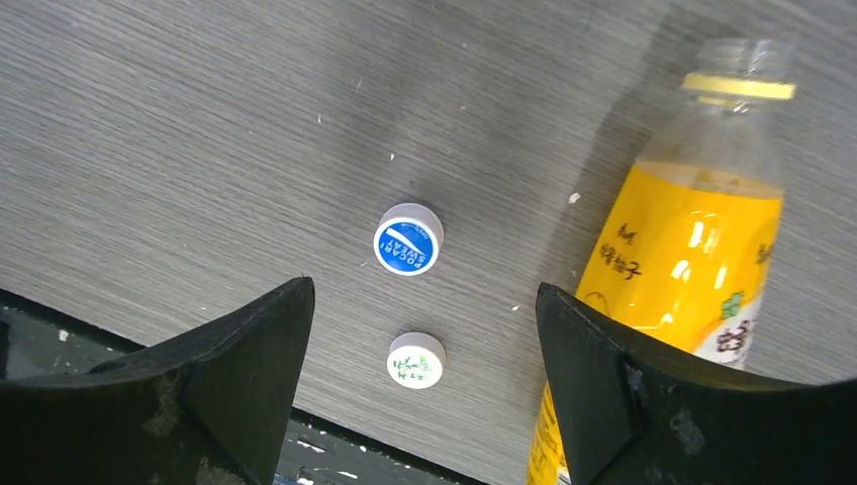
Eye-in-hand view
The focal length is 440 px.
**Question:** With pixel x increasing to the right, is the image centre's x minus the yellow bottle seen at x=679, y=260's x-coordinate positive or negative?
a) negative
b) positive
**Answer:** a

**Question:** In this photo, which edge of the yellow bottle seen at x=679, y=260 faces toward the white cap seen at x=417, y=356: left or right?
a) left
b) right
**Answer:** a

**Question:** If you read the image row by row starting at the bottom edge, which of the yellow bottle seen at x=679, y=260 or the white cap seen at x=417, y=356 comes up first?
a) the yellow bottle
b) the white cap
**Answer:** b

**Question:** If a depth image from this camera shows near things brighter, would the yellow bottle seen at x=679, y=260 appear brighter than the white cap seen at x=417, y=356?
a) no
b) yes
**Answer:** b

**Question:** Suppose a sound pulse were emitted from the camera. Which would it hit sooner, the white cap seen at x=417, y=356 or the yellow bottle seen at x=679, y=260?
a) the white cap
b) the yellow bottle
**Answer:** b

